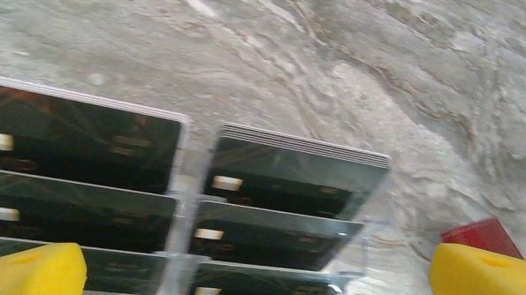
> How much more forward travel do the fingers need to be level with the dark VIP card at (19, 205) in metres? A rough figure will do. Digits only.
0.05
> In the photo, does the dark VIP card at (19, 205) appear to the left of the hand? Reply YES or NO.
YES
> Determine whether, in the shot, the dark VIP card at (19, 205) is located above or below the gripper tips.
above
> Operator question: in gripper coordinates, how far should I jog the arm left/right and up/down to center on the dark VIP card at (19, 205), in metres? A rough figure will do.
0.10 to the left, then 0.02 down
